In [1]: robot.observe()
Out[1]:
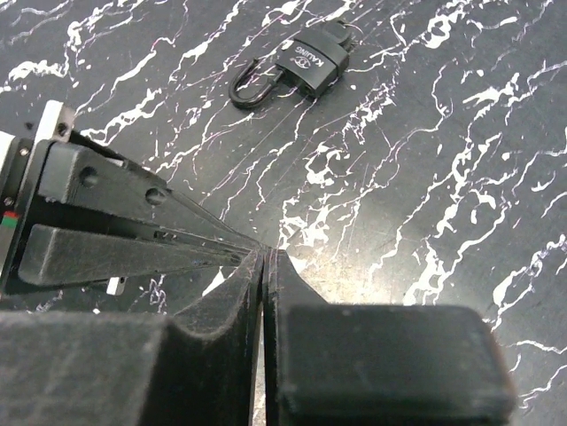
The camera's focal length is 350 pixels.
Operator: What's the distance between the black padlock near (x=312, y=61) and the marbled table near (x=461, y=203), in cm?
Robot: 18.7
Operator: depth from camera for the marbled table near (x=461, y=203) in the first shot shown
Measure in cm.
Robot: 30.5
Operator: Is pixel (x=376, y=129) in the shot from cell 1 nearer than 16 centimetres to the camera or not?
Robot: no
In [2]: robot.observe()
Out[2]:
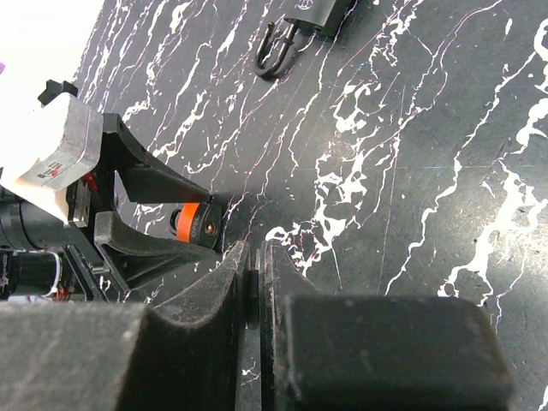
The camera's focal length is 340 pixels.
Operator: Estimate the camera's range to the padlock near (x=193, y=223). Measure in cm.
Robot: 31.3
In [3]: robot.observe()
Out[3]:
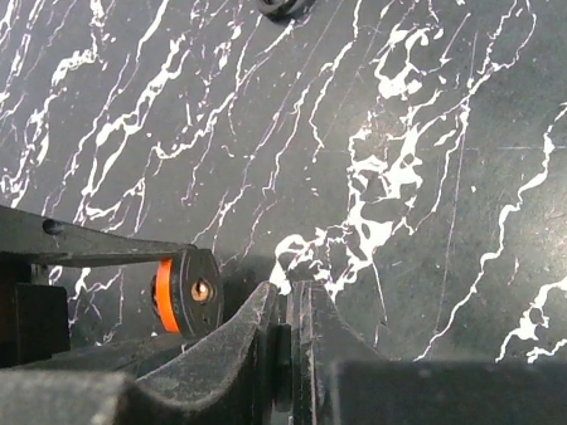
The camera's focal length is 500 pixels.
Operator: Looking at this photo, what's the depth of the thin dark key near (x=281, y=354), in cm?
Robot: 12.1
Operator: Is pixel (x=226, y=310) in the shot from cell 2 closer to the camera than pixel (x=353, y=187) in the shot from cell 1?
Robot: yes
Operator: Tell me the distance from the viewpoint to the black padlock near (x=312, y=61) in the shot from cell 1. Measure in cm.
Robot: 32.2
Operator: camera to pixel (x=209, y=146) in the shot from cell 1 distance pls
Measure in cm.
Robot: 33.5
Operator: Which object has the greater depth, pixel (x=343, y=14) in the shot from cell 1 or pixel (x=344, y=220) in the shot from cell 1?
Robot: pixel (x=343, y=14) in the shot from cell 1
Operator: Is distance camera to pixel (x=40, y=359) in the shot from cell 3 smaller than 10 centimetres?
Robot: no
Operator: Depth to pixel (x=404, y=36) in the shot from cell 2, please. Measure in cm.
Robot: 25.1
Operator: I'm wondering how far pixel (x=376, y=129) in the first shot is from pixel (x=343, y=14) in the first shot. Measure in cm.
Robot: 14.0
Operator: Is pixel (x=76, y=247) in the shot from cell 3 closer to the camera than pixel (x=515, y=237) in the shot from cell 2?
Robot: no
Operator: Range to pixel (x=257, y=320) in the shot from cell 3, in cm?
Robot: 10.6
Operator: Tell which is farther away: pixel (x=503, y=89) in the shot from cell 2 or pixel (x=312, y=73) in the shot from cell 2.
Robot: pixel (x=312, y=73) in the shot from cell 2
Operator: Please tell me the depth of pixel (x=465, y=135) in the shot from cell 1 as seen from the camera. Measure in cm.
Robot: 32.3
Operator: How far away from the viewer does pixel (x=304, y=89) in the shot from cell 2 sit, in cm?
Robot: 29.7
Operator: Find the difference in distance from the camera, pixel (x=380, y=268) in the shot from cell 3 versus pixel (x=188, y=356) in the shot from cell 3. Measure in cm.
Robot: 17.0
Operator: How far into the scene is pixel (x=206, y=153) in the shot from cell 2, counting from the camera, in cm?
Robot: 35.8
